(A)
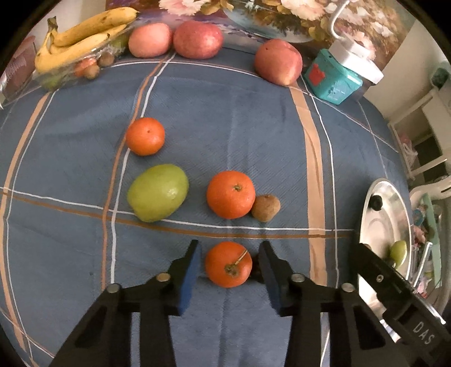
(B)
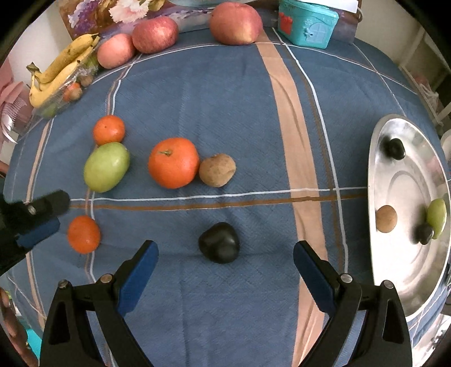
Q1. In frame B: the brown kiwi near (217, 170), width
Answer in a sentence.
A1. I'd put it at 2.7 centimetres.

